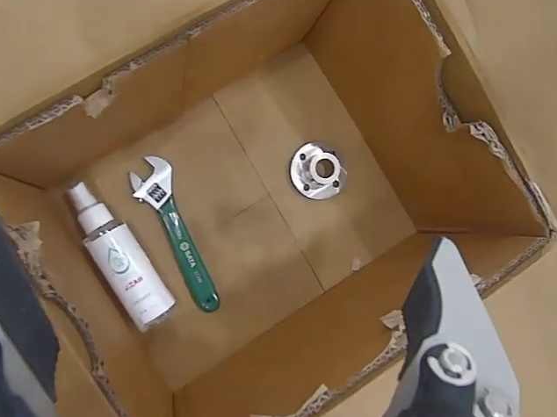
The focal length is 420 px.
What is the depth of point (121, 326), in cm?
35.4
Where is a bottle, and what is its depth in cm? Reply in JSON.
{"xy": [120, 269], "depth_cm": 35.6}
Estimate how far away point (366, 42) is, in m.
0.342
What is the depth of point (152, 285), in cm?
36.3
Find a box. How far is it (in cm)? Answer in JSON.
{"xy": [376, 43], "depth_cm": 33.2}
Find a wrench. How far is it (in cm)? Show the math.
Position in the image: (176, 247)
Endpoints: (149, 173), (198, 307)
Size in the image = √((198 − 149)² + (307 − 173)²) = 143 px
Actual size ≈ 13.2 cm
Depth = focal length × actual size ÷ size in the image = 420 × 13.2 ÷ 143 = 38.8 cm
